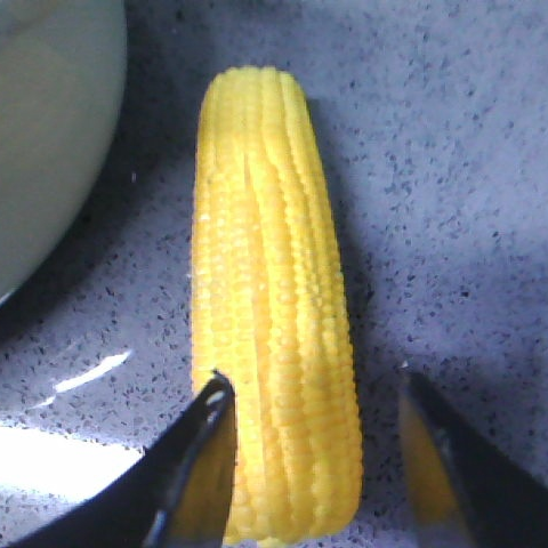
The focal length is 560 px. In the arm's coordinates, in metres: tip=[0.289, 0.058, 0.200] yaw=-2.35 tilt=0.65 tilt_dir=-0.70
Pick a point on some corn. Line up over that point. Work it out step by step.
Corn: at (268, 299)
Where the gripper would land: (329, 416)
Gap right in the picture ≈ -0.016 m
Gap up in the picture ≈ 0.033 m
Picture right, in the arm's axes = (cos(yaw), sin(yaw)) = (cos(-2.35), sin(-2.35)) = (-0.703, -0.711)
Picture up, in the arm's axes = (-sin(yaw), cos(yaw)) = (0.711, -0.703)
Move = gap right × picture right + gap up × picture up = -0.016 × (-0.703, -0.711) + 0.033 × (0.711, -0.703) = (0.035, -0.012) m
New position = tip + move = (0.289, 0.058) + (0.035, -0.012) = (0.324, 0.046) m
Distance to move = √(0.035² + (-0.012)²) = 0.037 m
Lined up already (within 0.02 m)? 0.037 ≥ 0.02, so no
